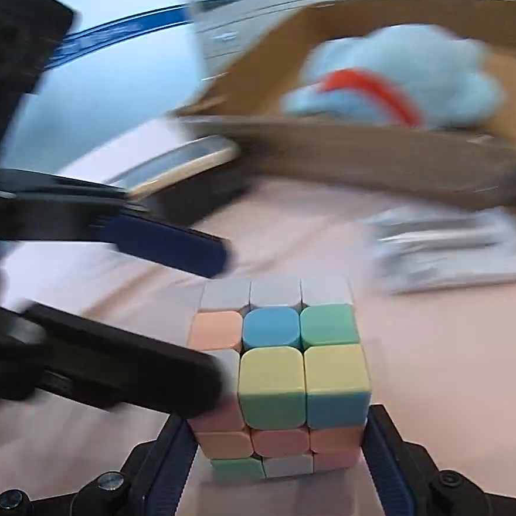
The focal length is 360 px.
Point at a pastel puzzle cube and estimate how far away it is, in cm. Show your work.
Pixel: (278, 376)
Edge pixels: (237, 390), (305, 387)
Apparent size = √((305 - 237)² + (390 - 387)²) = 68 px
Actual size ≈ 1.9 cm
Distance from the camera = focal length · actual size / apparent size = 360 · 1.9 / 68 = 10.1 cm
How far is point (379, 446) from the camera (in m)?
0.097
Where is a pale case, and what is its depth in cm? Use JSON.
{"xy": [178, 162], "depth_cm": 27.7}
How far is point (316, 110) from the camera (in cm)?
25.7
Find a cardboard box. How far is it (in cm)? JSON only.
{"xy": [396, 156], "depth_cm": 21.8}
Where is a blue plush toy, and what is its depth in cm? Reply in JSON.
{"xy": [396, 75], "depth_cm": 22.0}
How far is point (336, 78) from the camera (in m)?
0.239
